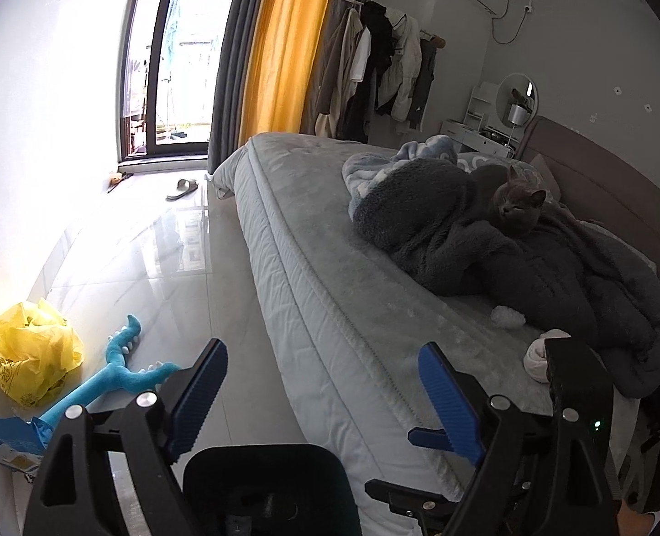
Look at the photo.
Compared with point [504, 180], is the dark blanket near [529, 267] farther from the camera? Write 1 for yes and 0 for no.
0
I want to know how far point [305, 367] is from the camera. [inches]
15.1 inches
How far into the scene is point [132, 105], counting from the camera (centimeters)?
140.1 centimeters
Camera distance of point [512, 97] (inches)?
71.3 inches
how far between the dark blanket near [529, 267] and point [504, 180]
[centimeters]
23.2 centimeters
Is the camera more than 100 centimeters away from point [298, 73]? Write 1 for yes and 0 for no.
1
